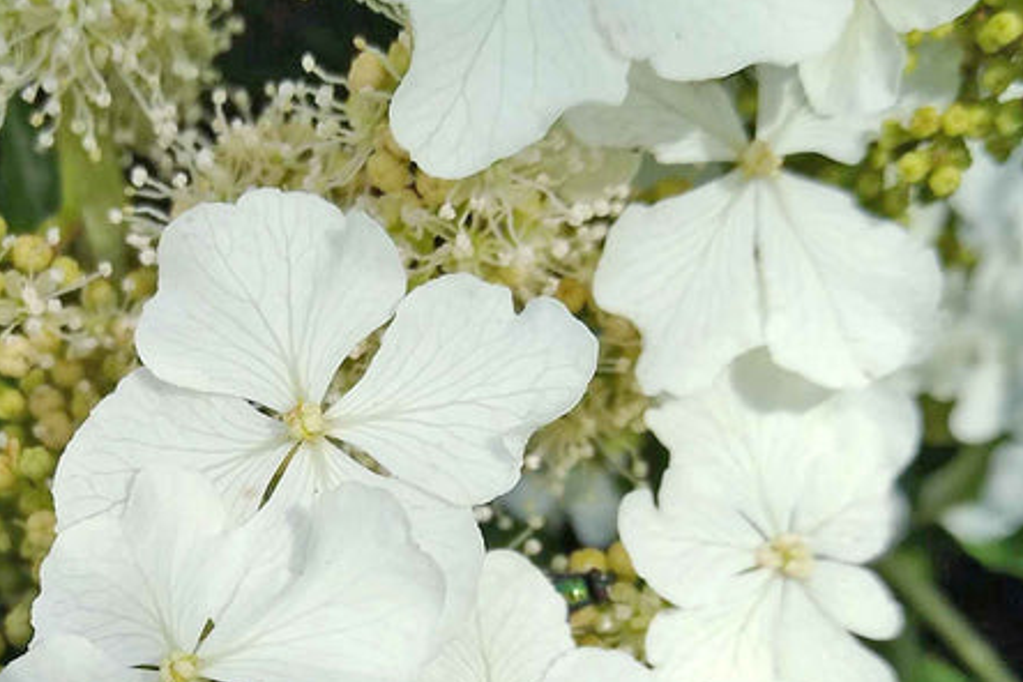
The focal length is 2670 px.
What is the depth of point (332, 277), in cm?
17.5
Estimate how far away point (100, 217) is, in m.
0.20
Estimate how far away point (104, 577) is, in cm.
16.9
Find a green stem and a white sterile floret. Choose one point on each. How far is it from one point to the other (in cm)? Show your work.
Green stem: at (996, 678), depth: about 23.8 cm
White sterile floret: at (291, 355), depth: about 17.7 cm
Difference in the image plane: about 6.3 cm
Depth difference = 23.8 - 17.7 = 6.1 cm
Total distance = sqrt(difference in the image plane^2 + depth difference^2) = sqrt(6.3^2 + 6.1^2) = 8.8 cm
